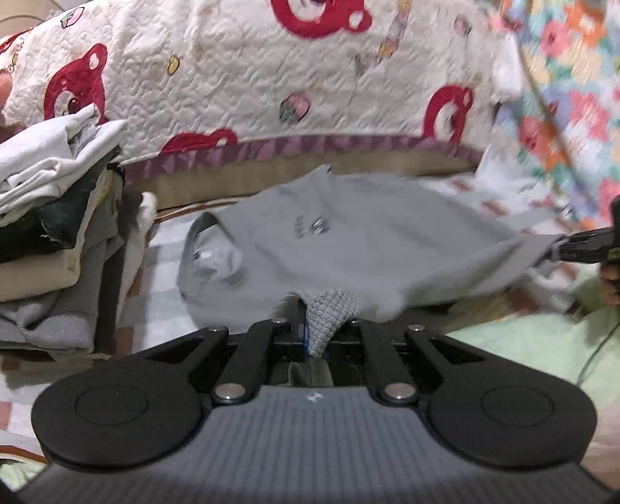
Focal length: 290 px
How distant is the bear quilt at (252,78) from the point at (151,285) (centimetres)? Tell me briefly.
About 45.5 centimetres apart.
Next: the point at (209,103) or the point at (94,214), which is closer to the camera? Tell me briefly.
The point at (94,214), it seems.
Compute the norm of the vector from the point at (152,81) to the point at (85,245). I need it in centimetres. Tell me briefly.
Around 38.9 centimetres.
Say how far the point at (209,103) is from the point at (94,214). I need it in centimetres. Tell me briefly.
Just about 34.3 centimetres.
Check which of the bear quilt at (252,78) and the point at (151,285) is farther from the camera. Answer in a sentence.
The bear quilt at (252,78) is deeper.
